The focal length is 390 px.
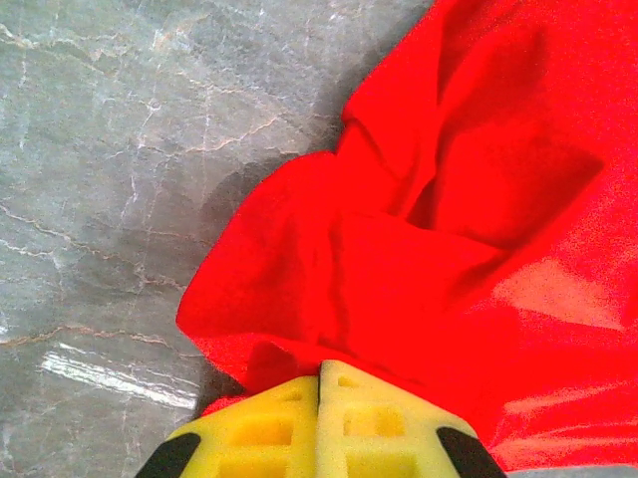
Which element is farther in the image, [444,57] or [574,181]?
[444,57]

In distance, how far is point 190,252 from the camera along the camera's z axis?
0.17 meters

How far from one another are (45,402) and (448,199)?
19.0cm

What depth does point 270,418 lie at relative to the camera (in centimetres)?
6.8

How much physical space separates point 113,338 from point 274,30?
0.500ft

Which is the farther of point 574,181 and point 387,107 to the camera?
point 387,107

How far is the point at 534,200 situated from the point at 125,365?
0.19 metres

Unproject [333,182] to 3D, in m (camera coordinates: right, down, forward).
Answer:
(0.008, -0.023, 0.159)

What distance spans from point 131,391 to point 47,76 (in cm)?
13.4

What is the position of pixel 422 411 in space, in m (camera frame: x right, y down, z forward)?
(0.018, 0.028, 0.064)

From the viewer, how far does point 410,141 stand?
0.551 feet

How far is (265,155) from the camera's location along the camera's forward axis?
0.18m

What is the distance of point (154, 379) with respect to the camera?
0.18 m

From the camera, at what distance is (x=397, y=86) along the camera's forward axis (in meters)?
0.17

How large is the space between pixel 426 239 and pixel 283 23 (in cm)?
11.4

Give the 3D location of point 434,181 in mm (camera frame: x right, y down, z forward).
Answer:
(52, -25, 169)

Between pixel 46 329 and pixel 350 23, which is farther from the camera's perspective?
pixel 350 23

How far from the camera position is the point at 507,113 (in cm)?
16.0

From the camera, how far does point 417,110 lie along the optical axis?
6.64 inches

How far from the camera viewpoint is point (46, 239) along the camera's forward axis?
0.503ft

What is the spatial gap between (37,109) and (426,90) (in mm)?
155
